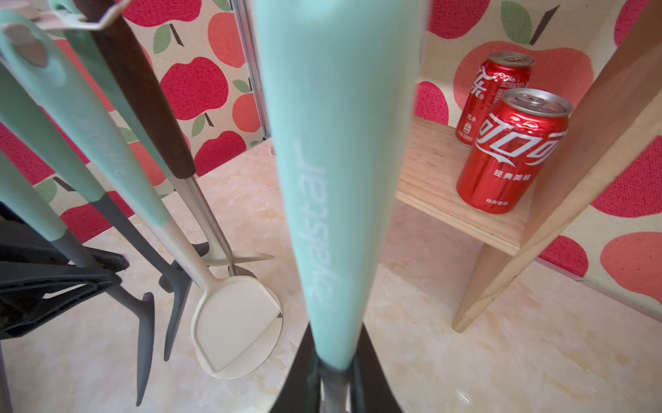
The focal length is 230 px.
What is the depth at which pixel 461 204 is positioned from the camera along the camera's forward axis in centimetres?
28.6

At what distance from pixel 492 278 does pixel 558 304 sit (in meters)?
0.249

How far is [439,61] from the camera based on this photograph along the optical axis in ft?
1.459

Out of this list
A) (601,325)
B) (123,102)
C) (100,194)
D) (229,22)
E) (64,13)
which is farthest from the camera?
(229,22)

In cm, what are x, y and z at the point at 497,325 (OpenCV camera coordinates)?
(27.8, 19.9, 39.0)

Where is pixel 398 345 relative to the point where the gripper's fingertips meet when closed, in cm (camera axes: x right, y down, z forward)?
(10.5, 16.9, 27.6)

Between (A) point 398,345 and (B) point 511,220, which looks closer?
(B) point 511,220

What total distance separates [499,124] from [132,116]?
0.301m

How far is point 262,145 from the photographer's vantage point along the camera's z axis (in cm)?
78.1

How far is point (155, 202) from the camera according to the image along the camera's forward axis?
0.522 ft

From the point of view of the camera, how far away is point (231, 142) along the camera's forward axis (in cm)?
79.0

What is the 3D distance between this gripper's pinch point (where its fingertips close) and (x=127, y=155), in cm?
14.7

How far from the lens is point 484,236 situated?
0.857 ft

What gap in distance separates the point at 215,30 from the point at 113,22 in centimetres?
62.4

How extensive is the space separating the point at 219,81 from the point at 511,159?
736 millimetres

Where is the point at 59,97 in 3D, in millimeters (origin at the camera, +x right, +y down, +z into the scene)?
(-124, -43, 105)

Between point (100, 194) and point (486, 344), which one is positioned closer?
point (100, 194)

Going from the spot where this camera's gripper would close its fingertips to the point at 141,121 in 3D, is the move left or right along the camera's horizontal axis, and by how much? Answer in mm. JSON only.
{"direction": "left", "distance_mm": 132}

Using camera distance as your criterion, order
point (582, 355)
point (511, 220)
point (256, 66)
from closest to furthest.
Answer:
point (511, 220)
point (582, 355)
point (256, 66)

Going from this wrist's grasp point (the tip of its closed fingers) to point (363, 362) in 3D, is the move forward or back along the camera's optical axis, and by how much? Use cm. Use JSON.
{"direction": "back", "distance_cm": 3.2}

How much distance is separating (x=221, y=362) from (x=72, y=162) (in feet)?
0.763

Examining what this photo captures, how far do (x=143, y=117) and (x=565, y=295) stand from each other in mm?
648

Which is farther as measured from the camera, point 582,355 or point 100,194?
point 582,355

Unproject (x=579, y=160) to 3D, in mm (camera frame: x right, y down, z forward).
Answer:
(218, -32, 205)

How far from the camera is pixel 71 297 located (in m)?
0.176

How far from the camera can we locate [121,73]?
0.138m

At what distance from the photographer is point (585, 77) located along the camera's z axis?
0.346 metres
